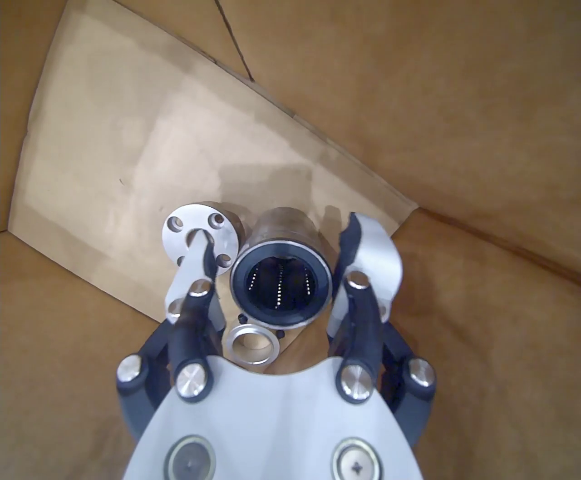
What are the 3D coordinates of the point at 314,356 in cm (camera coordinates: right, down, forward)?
(2.5, 9.6, 16.3)

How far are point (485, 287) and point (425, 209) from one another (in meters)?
0.071

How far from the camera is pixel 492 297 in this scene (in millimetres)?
86

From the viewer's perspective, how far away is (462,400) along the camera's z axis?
7.4 cm

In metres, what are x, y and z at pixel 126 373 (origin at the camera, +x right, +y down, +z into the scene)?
(-0.051, 0.046, 0.067)

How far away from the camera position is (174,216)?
0.473 ft

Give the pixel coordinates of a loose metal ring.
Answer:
(252,344)

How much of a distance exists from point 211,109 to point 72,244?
0.554 ft

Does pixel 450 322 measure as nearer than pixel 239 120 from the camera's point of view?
Yes

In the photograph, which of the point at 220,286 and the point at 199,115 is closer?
the point at 199,115

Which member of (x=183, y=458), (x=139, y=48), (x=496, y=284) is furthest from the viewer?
(x=139, y=48)

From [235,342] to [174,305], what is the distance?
0.132 m

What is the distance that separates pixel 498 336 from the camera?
76 millimetres

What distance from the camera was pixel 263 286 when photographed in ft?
0.368

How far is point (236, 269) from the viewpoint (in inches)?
4.00

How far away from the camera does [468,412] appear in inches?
2.74

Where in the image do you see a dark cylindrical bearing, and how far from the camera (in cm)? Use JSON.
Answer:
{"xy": [282, 282], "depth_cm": 11.5}

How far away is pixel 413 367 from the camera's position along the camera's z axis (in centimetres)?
6.5
